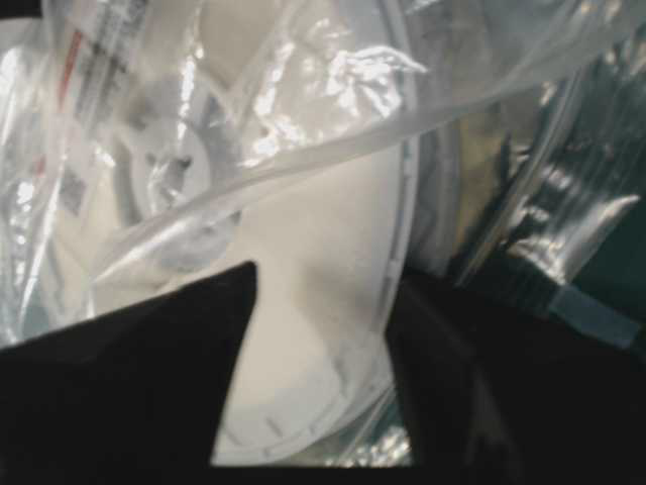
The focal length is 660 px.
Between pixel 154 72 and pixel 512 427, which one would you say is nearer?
pixel 512 427

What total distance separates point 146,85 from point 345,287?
0.089 metres

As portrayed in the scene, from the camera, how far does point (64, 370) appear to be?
0.087 meters

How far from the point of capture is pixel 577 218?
0.125 m

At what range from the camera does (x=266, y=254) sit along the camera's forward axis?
16.5 cm

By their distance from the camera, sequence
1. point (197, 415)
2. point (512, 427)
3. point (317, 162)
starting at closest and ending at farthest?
point (512, 427)
point (197, 415)
point (317, 162)

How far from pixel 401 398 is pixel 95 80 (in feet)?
0.462

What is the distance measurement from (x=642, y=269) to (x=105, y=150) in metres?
0.158

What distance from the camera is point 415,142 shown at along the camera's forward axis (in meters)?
0.130

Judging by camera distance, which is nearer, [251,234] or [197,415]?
[197,415]

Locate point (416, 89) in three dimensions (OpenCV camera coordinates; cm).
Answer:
(1.9, -3.2, 12.9)

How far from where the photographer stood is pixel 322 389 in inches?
6.30

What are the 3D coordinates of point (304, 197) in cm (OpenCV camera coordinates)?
(-0.3, -1.3, 15.2)

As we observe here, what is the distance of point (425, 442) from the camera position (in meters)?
0.118

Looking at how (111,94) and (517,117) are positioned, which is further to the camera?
(111,94)

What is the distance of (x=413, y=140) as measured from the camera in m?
0.130

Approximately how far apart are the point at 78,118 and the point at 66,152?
14mm

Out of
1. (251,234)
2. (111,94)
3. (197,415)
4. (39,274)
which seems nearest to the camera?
(197,415)

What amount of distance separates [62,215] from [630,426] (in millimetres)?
199

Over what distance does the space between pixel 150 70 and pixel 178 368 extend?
0.112 meters

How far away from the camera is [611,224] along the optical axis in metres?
0.122

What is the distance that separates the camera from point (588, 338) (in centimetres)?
9.1

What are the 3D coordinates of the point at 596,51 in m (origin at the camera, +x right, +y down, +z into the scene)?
(0.050, -0.036, 0.117)
